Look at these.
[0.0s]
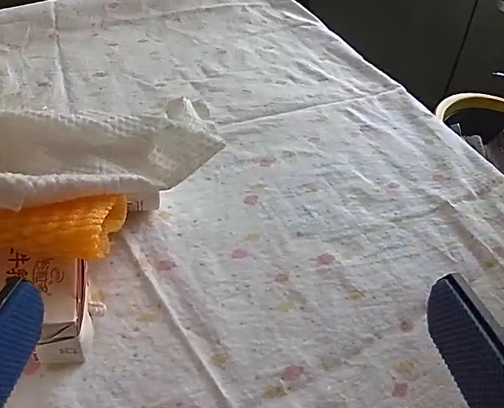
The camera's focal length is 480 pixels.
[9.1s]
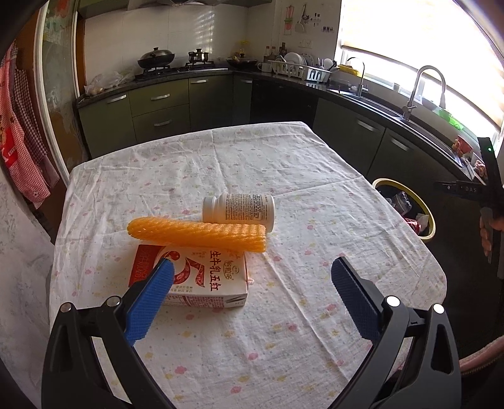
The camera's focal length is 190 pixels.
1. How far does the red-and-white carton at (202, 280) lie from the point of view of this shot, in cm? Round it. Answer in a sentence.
The red-and-white carton at (202, 280) lies at roughly 16 centimetres from the camera.
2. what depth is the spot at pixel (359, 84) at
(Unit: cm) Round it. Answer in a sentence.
The range from the camera to the spot at pixel (359, 84) is 94 centimetres.
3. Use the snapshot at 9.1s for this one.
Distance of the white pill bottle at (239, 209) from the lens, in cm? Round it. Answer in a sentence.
The white pill bottle at (239, 209) sits 21 centimetres from the camera.
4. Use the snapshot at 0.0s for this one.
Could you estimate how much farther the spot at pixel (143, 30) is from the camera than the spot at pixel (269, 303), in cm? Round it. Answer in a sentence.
How much farther the spot at pixel (143, 30) is than the spot at pixel (269, 303) from the camera: 20 centimetres.
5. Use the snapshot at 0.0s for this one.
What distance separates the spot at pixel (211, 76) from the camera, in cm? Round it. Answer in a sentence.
The scene depth at the spot at pixel (211, 76) is 39 centimetres.
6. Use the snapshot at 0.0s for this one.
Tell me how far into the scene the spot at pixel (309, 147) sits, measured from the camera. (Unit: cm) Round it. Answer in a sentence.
The distance between the camera and the spot at pixel (309, 147) comes out to 34 centimetres.
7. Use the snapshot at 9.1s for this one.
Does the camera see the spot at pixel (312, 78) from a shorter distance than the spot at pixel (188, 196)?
Nope.
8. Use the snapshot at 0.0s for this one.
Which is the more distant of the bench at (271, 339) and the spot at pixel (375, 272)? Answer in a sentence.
Of the bench at (271, 339) and the spot at pixel (375, 272), the one farther from the camera is the spot at pixel (375, 272).
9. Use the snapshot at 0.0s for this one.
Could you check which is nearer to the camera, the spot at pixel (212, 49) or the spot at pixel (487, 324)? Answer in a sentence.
Checking the spot at pixel (212, 49) against the spot at pixel (487, 324), the one with less depth is the spot at pixel (487, 324).
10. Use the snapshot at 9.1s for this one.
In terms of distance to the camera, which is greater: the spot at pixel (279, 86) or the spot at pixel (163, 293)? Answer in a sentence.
As for the spot at pixel (279, 86) and the spot at pixel (163, 293), the farther away is the spot at pixel (279, 86).
